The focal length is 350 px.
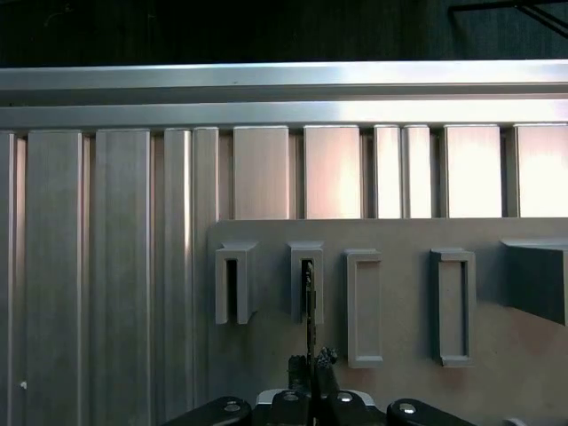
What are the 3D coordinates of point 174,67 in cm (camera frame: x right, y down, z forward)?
(-6.2, -8.6, 19.9)

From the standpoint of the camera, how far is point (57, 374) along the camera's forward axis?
7.69 inches

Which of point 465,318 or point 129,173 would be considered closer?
point 465,318

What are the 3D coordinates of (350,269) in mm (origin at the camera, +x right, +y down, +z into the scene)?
(34, 26, 178)

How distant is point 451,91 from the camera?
19.8 centimetres

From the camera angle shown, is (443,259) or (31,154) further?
(31,154)

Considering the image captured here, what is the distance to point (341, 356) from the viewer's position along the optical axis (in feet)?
0.613

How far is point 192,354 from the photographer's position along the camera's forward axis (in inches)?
7.69

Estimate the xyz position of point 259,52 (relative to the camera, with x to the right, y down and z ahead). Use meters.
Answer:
(-0.065, -0.468, 0.995)

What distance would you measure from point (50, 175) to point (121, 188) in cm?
4.2

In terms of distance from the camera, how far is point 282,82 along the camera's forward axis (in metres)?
0.196

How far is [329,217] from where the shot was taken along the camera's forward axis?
0.195 m

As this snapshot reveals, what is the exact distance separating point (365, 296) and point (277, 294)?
46mm

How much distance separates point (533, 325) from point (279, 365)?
140mm

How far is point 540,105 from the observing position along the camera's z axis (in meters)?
0.196

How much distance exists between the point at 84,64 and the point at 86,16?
0.140 m

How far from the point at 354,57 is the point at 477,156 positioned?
90.7 cm

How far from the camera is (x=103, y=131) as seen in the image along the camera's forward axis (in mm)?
199

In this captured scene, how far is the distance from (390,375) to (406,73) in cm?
16.7

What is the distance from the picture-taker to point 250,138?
0.197m

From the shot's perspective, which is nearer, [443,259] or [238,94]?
[443,259]
